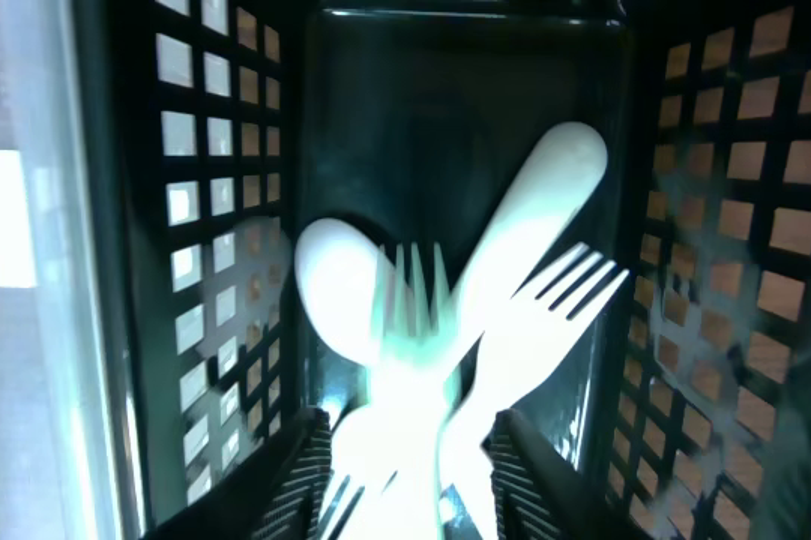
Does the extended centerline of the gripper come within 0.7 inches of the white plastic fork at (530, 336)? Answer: No
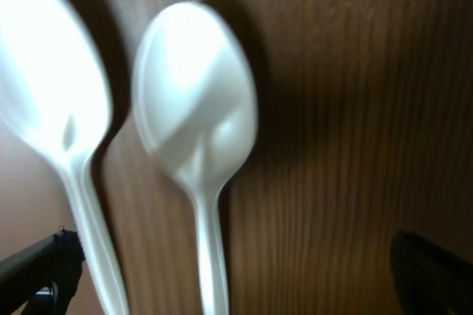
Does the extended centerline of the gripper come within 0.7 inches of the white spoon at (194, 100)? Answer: No
